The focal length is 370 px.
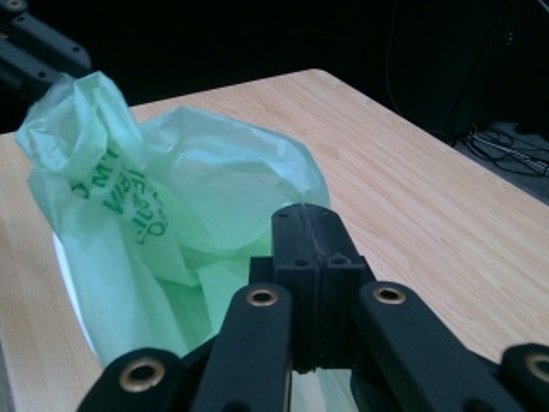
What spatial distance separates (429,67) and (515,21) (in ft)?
1.035

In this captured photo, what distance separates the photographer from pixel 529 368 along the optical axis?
0.054 meters

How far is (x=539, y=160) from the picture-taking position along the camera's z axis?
6.020 ft

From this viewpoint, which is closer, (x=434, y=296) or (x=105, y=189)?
(x=105, y=189)

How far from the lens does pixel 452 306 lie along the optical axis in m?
0.358

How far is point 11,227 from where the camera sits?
37.1 centimetres

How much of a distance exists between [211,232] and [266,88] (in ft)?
1.760

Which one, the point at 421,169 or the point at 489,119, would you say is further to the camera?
the point at 489,119

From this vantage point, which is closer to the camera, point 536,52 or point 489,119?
point 536,52

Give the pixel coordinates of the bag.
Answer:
(189, 187)

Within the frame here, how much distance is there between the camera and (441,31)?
4.703 ft

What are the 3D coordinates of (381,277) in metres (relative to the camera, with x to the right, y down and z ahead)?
(0.107, 0.071, 0.374)

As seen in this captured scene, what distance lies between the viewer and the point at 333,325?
8.1 cm

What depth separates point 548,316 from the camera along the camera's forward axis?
1.187 feet

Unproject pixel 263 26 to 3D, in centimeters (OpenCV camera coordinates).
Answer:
(-4.1, -64.4, 133.5)

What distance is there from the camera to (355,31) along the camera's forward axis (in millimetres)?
1465

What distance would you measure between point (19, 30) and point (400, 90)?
1642mm

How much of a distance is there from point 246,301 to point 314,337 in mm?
21
